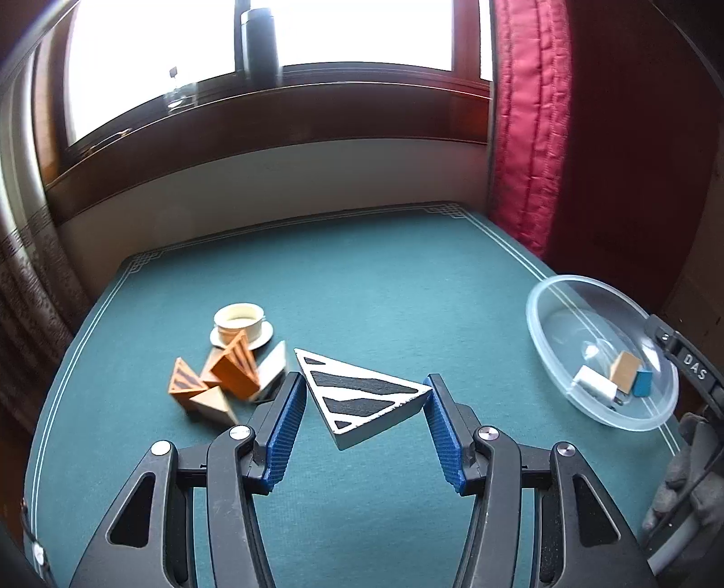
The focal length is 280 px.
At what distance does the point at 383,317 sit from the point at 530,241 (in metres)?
0.309

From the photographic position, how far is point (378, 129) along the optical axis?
44.2 centimetres

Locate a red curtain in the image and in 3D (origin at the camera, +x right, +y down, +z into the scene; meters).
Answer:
(525, 135), at (0.267, -0.280, 0.333)

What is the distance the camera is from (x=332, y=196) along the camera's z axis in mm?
518

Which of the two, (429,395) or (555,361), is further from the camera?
(555,361)

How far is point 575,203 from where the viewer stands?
0.314 meters

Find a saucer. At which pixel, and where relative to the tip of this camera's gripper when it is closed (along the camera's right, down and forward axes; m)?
(262, 336), offset (-0.101, -0.004, 0.137)

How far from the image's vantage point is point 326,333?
0.282m

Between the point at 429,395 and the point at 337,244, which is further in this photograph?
the point at 337,244

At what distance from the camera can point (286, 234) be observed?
469mm

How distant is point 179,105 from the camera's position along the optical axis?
331mm

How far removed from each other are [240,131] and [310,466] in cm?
50.5

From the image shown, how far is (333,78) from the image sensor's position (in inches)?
16.52

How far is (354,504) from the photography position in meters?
0.153

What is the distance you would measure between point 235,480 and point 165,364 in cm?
26.7

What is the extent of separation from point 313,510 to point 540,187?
0.492 meters

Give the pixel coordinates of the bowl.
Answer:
[543,316]

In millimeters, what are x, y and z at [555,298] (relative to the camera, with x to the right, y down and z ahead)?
(247, -11, 293)

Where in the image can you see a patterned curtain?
(27,294)

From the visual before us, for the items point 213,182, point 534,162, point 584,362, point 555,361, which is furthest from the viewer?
point 213,182

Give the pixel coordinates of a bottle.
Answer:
[260, 45]

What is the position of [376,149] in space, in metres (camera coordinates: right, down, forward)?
(0.027, -0.301, 0.472)
